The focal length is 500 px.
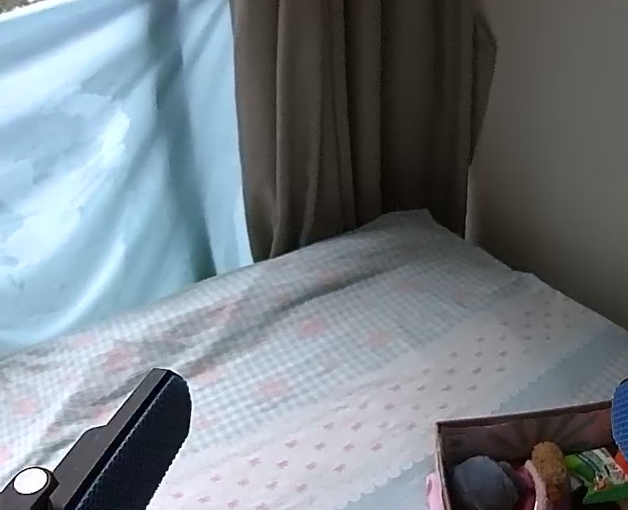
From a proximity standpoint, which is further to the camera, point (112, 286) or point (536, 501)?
point (112, 286)

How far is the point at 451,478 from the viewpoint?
0.530 meters

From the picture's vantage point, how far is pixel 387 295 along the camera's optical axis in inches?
36.71

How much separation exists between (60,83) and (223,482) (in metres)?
0.793

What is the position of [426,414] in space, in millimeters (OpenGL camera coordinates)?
(158, -233, -696)

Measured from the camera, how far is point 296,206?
105.9 cm

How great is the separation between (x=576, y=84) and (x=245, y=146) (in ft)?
2.188

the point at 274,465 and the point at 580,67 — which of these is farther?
the point at 580,67

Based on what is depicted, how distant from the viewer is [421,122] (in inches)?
45.28

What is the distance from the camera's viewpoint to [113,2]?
0.868 metres

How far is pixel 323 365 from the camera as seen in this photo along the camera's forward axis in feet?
2.627

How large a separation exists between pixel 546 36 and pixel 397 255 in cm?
54.4

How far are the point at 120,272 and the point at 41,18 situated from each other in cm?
59.4

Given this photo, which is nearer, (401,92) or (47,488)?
(47,488)

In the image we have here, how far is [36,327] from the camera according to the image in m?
1.066

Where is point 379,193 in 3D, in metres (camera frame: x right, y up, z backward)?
(0.154, 0.146, -1.184)

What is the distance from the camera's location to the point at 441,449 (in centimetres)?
53.2

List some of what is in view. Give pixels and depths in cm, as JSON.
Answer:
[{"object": "blue-grey plush", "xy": [483, 488], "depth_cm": 49.6}]
